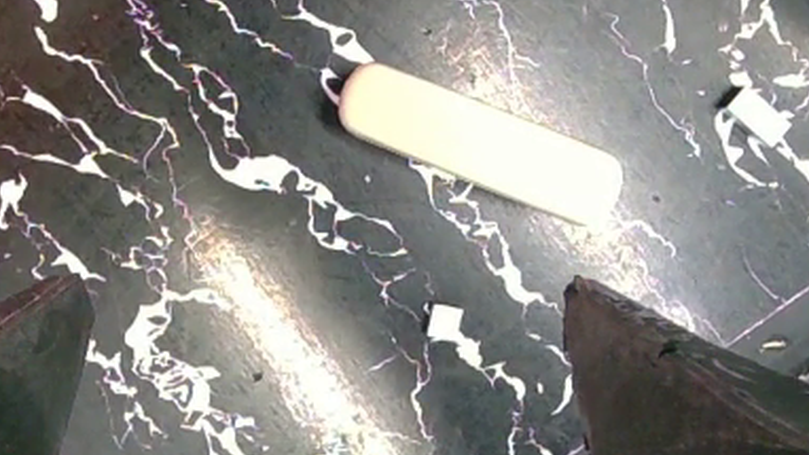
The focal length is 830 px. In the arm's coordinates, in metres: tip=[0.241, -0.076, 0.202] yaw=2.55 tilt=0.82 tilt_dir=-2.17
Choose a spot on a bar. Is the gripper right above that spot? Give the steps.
Bar: pixel (479, 144)
Spot straight below the gripper: (321, 213)
Gap right in the picture: about 0.055 m
Gap up in the picture: about 0.029 m
Picture right, in the arm's axes = (cos(yaw), sin(yaw)) = (cos(2.55), sin(2.55)) = (-0.830, 0.558)
Picture up, in the arm's axes = (-sin(yaw), cos(yaw)) = (-0.558, -0.830)
Move = gap right * picture right + gap up * picture up = 0.055 * (-0.830, 0.558) + 0.029 * (-0.558, -0.830) = (-0.062, 0.007) m
Target = tip + move = (0.241, -0.076) + (-0.062, 0.007) = (0.179, -0.069) m
Distance to move = sqrt((-0.062)^2 + 0.007^2) = 0.062 m
Lined up (within 0.02 m)? 0.062 >= 0.02, so no
